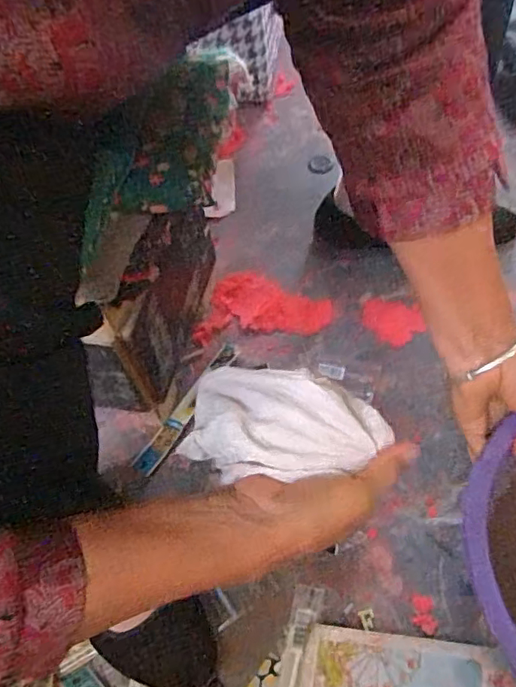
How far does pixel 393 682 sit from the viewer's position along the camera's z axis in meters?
0.39

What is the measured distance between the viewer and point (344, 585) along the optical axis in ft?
1.45

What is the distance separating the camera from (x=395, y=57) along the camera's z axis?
0.29m

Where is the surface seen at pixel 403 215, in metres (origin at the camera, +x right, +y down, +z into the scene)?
(0.088, -0.074, 0.337)

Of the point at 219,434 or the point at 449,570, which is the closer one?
the point at 219,434

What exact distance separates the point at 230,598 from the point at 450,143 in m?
0.38

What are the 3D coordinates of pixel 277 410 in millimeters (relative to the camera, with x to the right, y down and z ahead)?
(12, 41, 315)

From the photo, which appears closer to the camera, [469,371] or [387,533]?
[469,371]

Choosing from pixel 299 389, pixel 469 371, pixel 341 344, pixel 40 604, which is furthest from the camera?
pixel 341 344

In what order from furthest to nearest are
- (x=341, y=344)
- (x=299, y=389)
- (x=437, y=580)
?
(x=341, y=344) → (x=437, y=580) → (x=299, y=389)

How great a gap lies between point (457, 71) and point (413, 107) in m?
0.03

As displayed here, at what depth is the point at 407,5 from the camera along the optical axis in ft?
0.90

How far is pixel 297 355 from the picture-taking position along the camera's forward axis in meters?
0.59

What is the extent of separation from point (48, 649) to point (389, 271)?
1.721ft

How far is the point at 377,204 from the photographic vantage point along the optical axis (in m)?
0.34

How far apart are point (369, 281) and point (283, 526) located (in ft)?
1.32

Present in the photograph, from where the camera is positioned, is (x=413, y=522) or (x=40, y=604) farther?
(x=413, y=522)

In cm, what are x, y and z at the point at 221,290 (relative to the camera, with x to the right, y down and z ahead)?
(-4.2, -5.8, 65.2)

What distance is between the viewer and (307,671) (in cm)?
40.0

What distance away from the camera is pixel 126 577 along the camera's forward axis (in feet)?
0.79

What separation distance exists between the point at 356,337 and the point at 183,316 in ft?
0.62

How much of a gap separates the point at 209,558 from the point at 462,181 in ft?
0.83

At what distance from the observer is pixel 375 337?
59.2 cm
